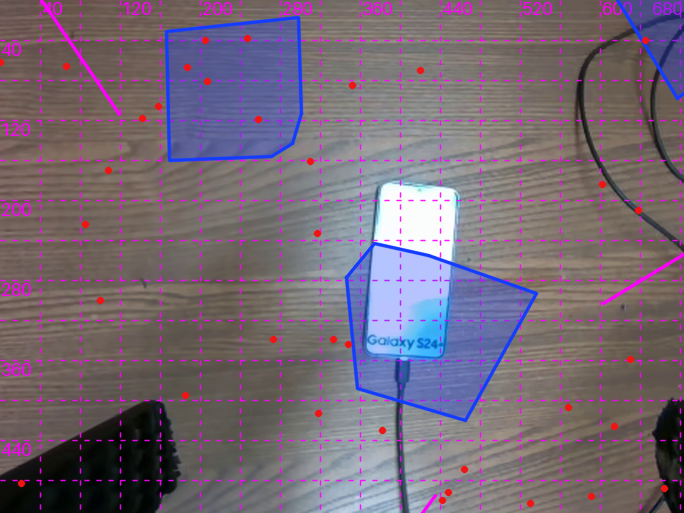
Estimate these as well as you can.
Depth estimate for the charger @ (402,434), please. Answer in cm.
43.3 centimeters

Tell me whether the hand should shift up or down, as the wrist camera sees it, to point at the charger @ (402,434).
down

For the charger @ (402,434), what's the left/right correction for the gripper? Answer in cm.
0.2 centimeters to the right

